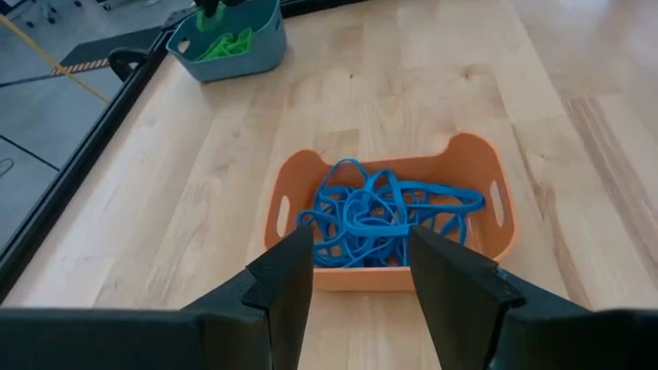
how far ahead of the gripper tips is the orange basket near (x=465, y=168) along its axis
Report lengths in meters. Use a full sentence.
Depth-wise, along the approach, the orange basket near (x=465, y=168) lies in front of the fingers by 0.137 meters.
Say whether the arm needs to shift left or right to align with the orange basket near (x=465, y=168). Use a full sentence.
The orange basket near (x=465, y=168) lies to the gripper's right.
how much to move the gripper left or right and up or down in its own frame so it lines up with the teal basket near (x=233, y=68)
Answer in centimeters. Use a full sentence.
The alignment correction needed for the teal basket near (x=233, y=68) in the gripper's frame is 14.4 centimeters left and 5.5 centimeters up.
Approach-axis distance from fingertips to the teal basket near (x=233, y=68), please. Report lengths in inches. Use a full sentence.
Ignoring sideways offset, the teal basket near (x=233, y=68) is ahead of the fingertips along the gripper's axis by 15.0 inches.
